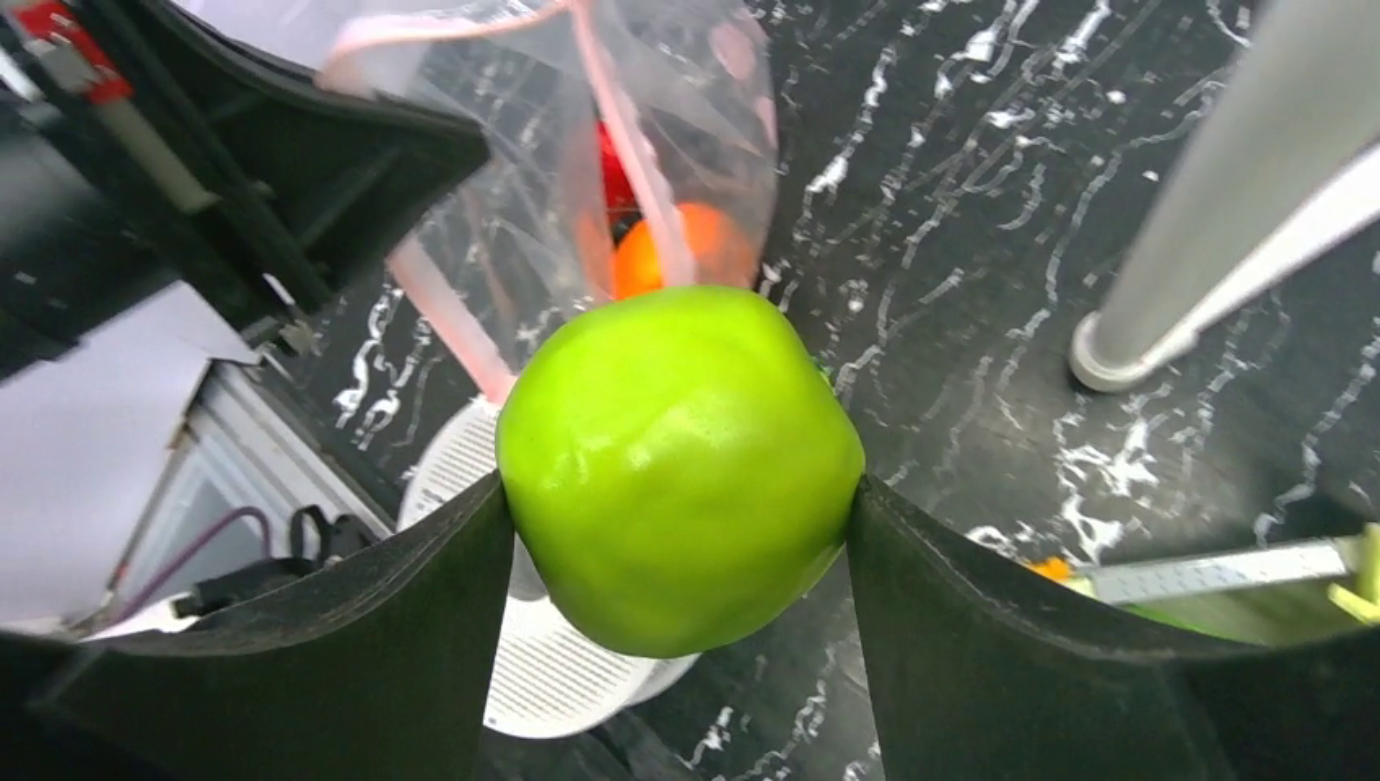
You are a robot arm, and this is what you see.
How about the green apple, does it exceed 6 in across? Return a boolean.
False

